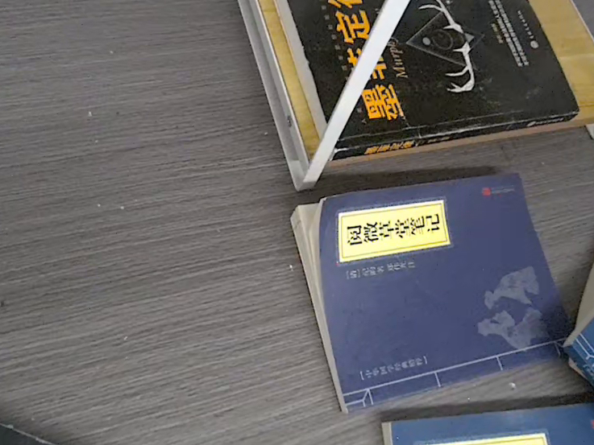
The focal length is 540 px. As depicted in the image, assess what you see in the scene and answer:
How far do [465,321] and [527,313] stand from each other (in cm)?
5.1

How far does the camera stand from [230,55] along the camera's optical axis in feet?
1.411

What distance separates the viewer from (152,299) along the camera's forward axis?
337mm

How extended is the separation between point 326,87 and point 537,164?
0.208m

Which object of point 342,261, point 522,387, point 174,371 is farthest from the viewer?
point 522,387

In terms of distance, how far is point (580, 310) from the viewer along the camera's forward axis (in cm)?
41.1

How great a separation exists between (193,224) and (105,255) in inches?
2.39

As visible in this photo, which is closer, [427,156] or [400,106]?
[400,106]

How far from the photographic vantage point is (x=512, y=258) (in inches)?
16.01

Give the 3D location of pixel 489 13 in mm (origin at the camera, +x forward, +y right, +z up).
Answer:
(443, 150, 154)

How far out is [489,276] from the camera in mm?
396

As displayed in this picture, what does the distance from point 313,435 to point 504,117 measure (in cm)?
25.0

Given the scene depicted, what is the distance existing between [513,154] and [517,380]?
0.177 m

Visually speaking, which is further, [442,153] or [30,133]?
[442,153]

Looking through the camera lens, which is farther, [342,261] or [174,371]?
[342,261]

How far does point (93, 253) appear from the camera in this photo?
0.339m

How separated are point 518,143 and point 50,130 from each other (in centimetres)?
37.1

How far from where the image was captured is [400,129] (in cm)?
37.6

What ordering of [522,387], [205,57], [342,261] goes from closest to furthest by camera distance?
[342,261], [522,387], [205,57]

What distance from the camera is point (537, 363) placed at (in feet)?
1.265

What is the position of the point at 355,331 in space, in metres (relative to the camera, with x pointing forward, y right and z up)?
(0.350, 0.037, -0.066)

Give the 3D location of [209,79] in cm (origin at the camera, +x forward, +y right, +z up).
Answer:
(41.5, -6.9, 10.3)

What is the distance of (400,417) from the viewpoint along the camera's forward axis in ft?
1.146
